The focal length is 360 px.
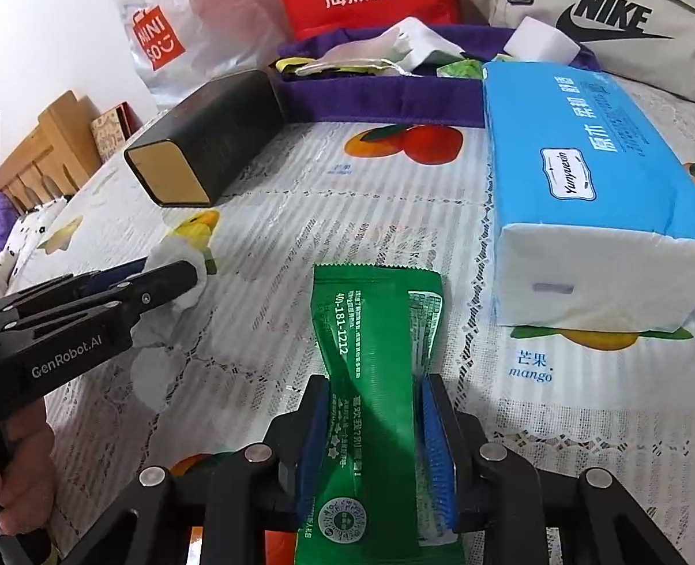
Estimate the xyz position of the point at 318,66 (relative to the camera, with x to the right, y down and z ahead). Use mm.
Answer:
(-29, -186, 265)

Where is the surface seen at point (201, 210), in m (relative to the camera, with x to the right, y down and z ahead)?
(-0.110, -0.054, 0.246)

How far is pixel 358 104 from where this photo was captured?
10.08 inches

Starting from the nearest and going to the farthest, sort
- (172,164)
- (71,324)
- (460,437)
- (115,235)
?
(460,437), (71,324), (172,164), (115,235)

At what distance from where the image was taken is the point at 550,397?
106 mm

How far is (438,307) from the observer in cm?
13.8

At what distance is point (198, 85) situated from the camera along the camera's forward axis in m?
0.44

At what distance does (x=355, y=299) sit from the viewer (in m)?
0.14

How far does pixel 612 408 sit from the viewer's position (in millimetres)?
95

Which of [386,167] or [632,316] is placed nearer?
[632,316]

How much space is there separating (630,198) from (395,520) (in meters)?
0.13

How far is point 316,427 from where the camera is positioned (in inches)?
3.58

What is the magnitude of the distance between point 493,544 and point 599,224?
89 millimetres

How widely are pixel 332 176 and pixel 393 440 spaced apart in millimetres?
173

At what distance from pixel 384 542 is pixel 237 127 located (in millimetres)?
268

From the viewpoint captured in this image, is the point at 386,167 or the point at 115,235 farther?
the point at 115,235

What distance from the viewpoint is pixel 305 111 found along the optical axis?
0.28 meters

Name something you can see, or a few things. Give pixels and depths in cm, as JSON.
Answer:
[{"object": "green wipes packet", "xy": [377, 340], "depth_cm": 12.4}, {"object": "blue tissue pack", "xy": [588, 179], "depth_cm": 9.2}]
